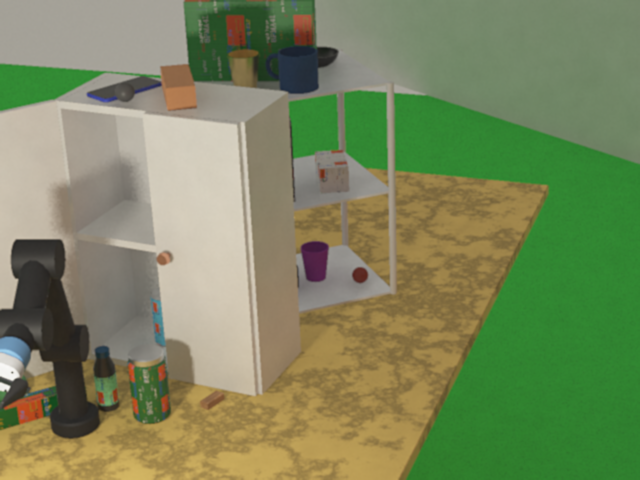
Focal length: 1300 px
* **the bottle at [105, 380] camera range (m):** 2.64
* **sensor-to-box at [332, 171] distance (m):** 2.97
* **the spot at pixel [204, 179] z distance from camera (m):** 2.53
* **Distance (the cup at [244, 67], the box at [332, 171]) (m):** 0.32
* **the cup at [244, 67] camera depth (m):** 2.84
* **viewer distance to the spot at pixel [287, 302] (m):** 2.76
